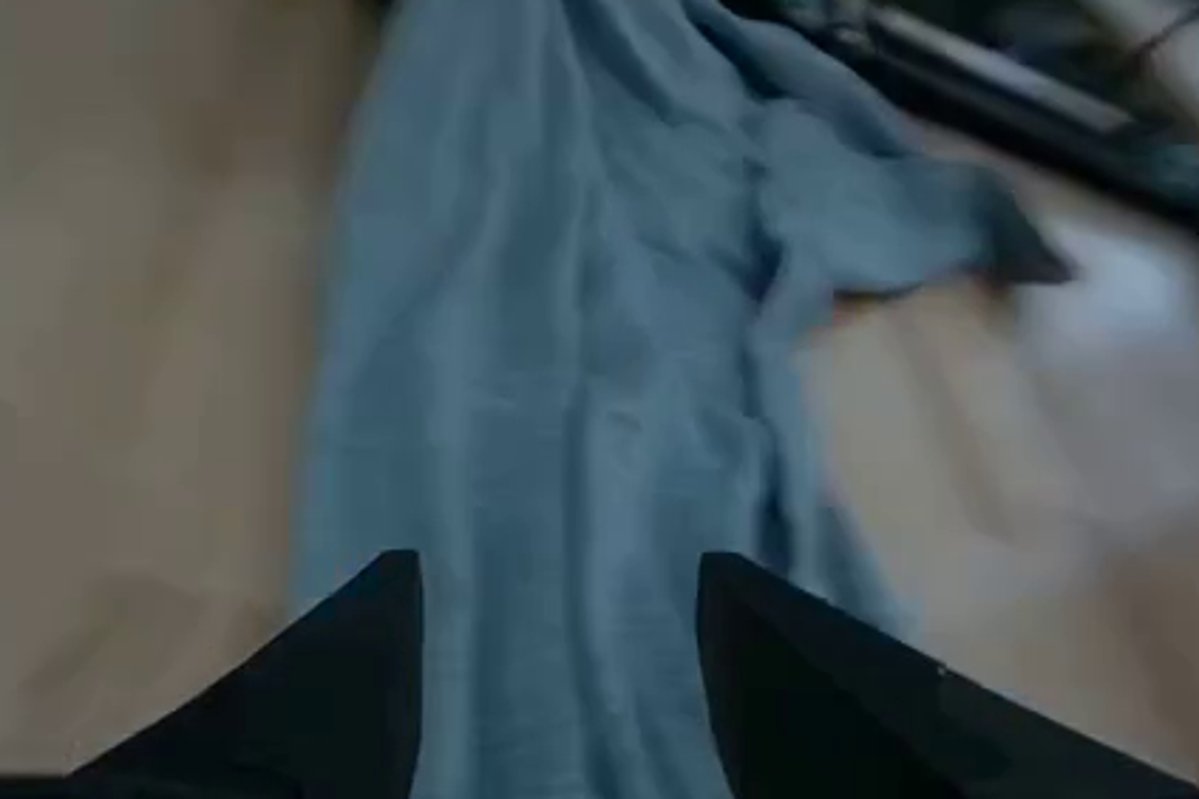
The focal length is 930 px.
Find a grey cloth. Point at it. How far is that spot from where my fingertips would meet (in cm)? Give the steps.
Where the fingertips would meet: at (563, 589), depth: about 10.9 cm
Grey cloth: at (630, 177), depth: about 32.4 cm
Forward = object depth - fingertip depth = 32.4 - 10.9 = 21.5 cm
Right of the fingertips: about 4.4 cm
Down from the fingertips: about -10.8 cm
Straight-line distance = sqrt(forward^2 + right^2 + down^2) = sqrt(21.5^2 + 4.4^2 + (-10.8)^2) = 24.5 cm
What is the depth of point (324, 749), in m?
0.064
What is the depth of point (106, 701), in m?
0.164
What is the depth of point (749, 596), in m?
0.092
